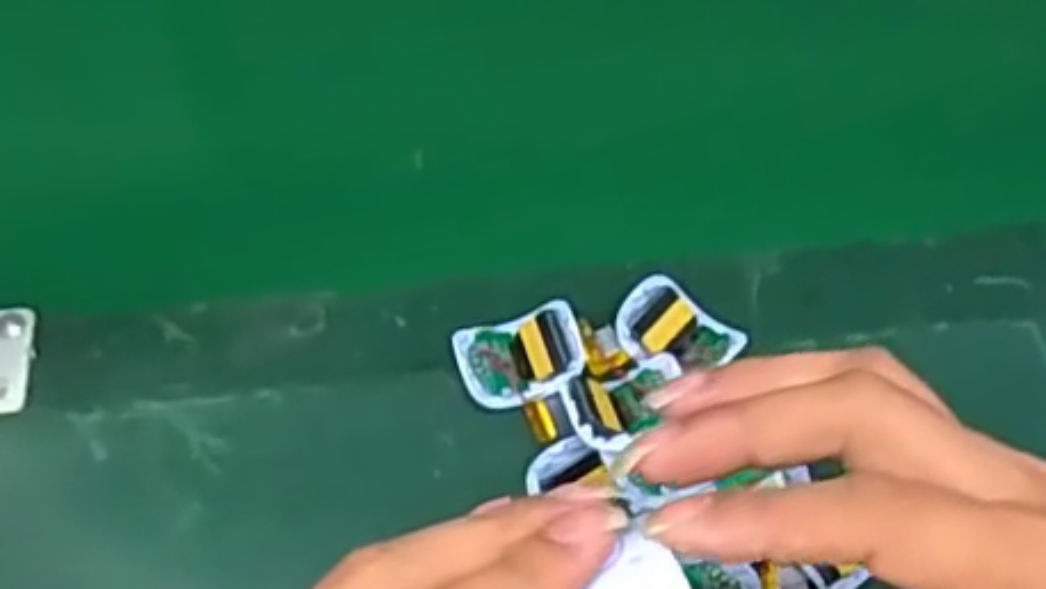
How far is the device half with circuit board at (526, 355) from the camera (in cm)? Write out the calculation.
Endpoints: (459, 377), (583, 339)
Real size ≈ 4.5 cm
Size in pixels = √((583 - 459)² + (377 - 339)²) = 130 px
Focal length ≈ 1290 px
Distance from the camera = focal length · real size / size in pixels = 1290 · 4.5 / 130 = 44.7 cm
